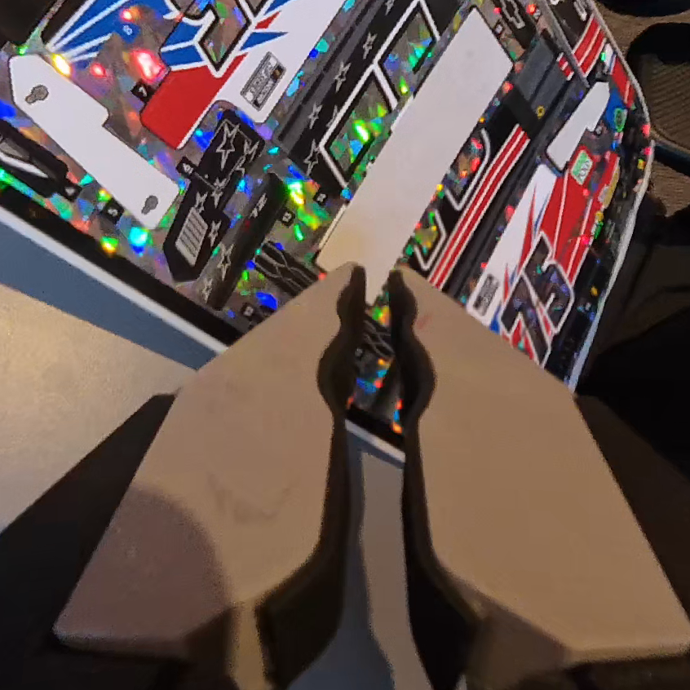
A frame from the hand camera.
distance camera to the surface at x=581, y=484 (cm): 8.0
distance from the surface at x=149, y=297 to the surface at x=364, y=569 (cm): 9.5
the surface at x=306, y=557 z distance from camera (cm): 7.3
